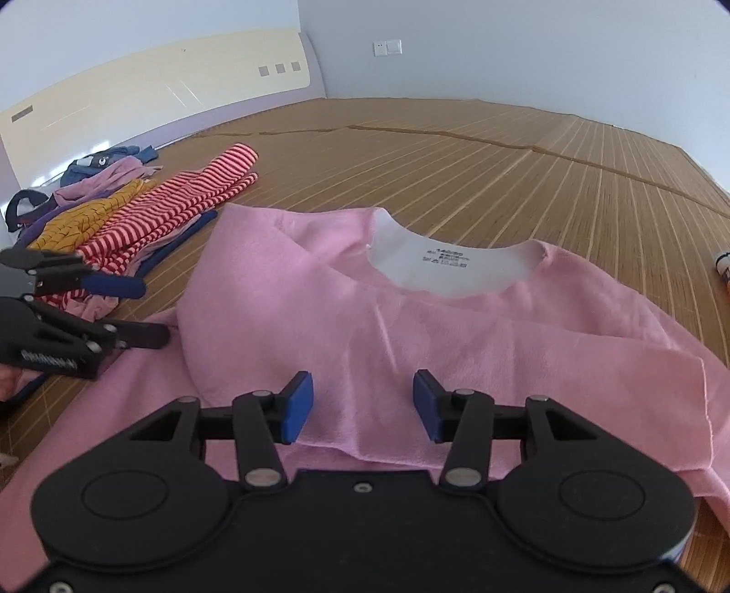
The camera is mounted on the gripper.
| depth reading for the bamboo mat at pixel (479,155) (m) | 0.514 |
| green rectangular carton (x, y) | No green rectangular carton in this image. |
